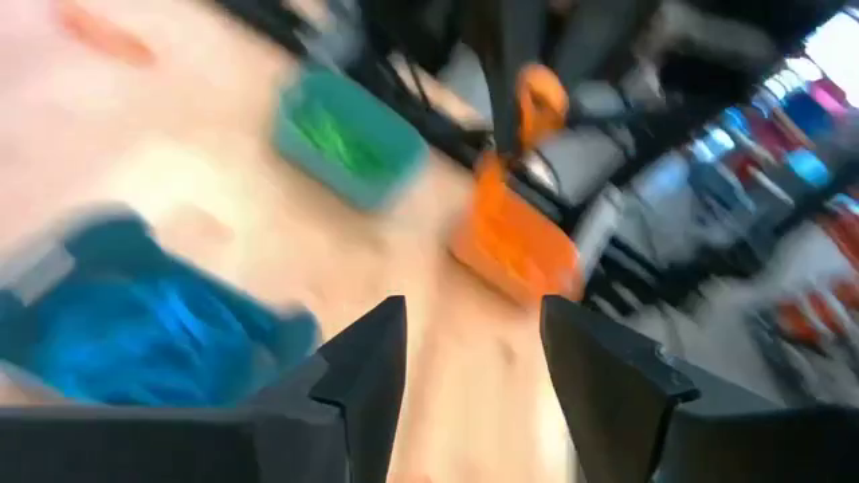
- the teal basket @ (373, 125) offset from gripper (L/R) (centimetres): left by 7.8
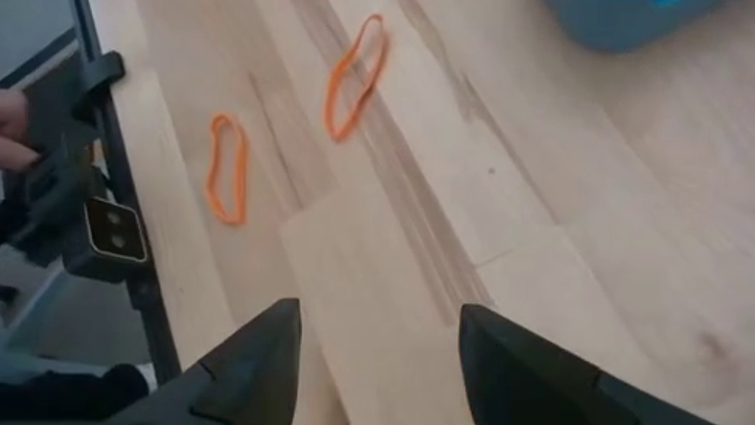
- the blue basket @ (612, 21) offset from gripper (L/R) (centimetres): right by 11.5
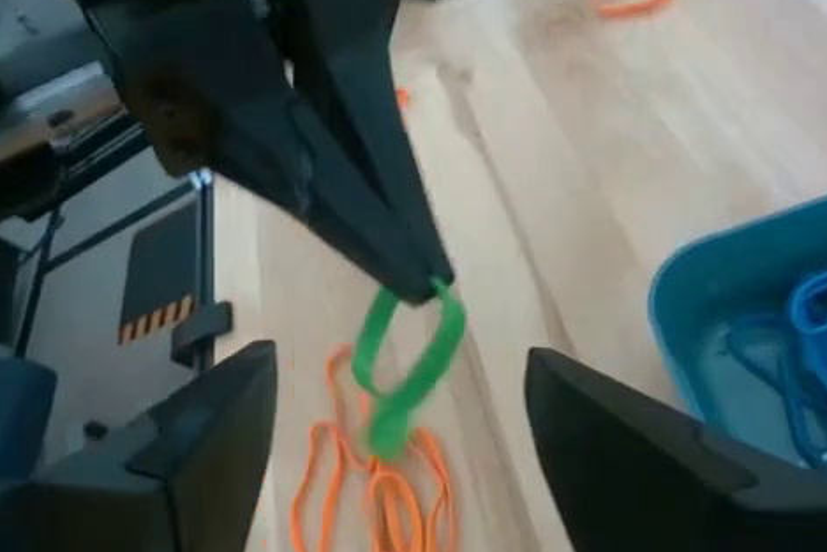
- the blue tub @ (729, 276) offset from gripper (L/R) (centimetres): right by 14.3
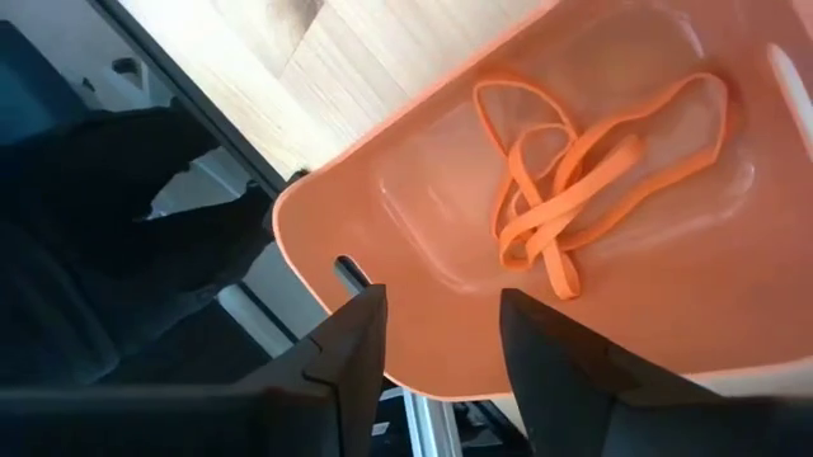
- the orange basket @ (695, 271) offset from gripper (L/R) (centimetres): right by 8.2
